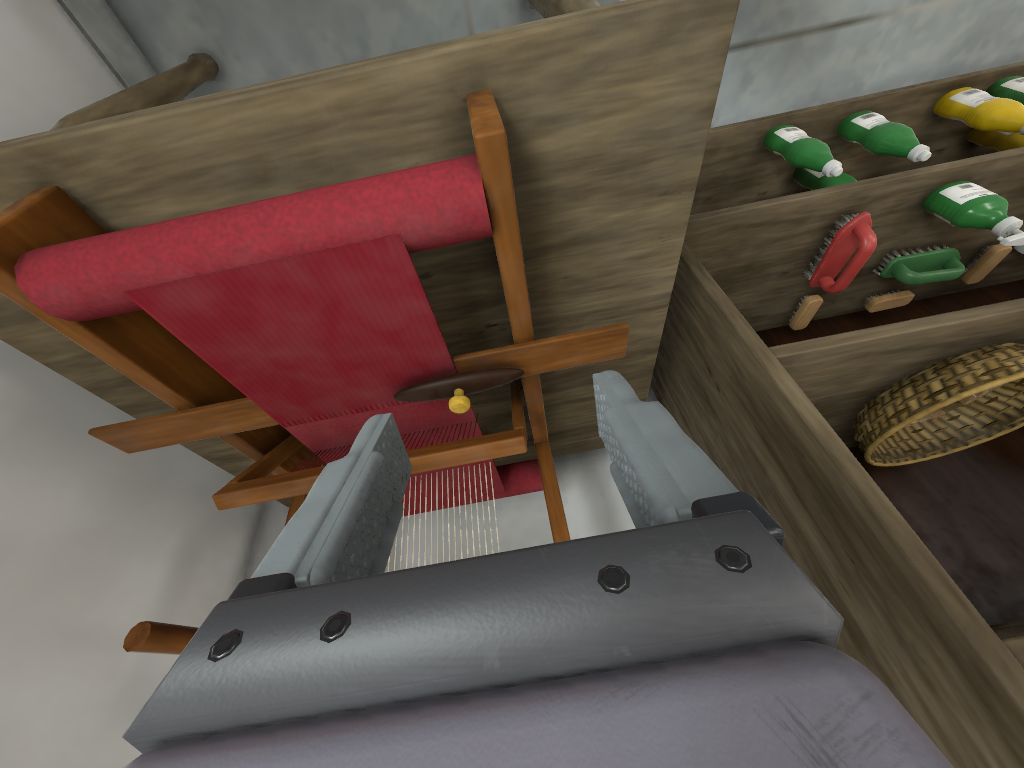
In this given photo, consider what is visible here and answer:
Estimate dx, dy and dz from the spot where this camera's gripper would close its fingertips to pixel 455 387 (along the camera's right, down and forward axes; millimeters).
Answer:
(-54, -12, 240)

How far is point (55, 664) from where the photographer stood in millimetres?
472

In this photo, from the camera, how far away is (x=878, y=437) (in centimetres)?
57.2

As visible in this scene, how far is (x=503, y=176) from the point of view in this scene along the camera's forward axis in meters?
0.27

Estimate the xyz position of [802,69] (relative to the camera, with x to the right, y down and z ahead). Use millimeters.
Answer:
(731, -791, 938)

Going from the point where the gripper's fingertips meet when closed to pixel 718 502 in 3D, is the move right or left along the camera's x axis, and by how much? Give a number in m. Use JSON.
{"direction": "right", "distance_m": 0.047}

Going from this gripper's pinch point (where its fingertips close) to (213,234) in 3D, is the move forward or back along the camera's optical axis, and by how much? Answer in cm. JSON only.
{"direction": "forward", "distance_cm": 12.1}

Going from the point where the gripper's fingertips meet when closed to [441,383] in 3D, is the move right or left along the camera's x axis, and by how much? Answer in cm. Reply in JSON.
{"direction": "left", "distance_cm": 6.8}

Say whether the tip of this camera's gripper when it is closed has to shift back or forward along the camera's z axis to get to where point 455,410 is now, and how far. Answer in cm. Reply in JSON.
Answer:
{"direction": "forward", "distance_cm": 23.3}

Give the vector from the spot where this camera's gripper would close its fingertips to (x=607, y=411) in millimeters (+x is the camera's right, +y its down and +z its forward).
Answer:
(36, -7, -33)

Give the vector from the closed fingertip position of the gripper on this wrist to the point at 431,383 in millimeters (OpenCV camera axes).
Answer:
(-79, -16, 240)

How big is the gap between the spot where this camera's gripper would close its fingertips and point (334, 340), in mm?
262

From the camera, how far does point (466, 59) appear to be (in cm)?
29.1

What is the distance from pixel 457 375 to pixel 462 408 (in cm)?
3.6

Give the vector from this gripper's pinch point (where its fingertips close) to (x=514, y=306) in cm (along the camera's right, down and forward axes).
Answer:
(0.8, -9.0, 20.5)

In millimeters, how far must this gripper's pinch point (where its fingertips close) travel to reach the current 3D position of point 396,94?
305

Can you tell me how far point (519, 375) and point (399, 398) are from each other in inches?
5.19

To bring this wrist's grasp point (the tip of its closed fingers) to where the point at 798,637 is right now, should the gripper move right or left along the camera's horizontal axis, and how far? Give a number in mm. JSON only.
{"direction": "right", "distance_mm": 41}

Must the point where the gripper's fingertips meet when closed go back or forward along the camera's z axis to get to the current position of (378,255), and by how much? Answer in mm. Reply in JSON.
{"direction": "forward", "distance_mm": 138}

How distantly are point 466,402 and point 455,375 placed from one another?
1.30 inches
